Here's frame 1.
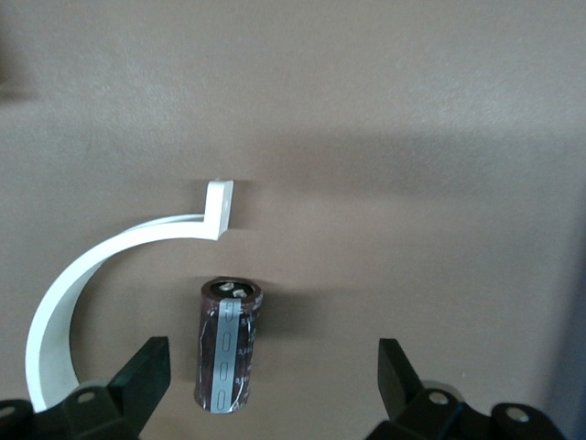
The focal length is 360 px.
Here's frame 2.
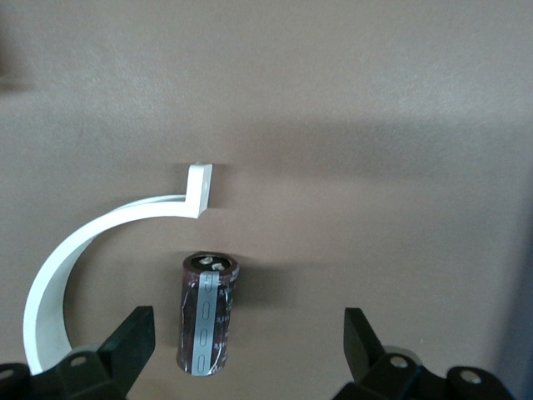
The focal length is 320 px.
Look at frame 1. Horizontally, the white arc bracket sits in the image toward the left.
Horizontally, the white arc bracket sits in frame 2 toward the left.
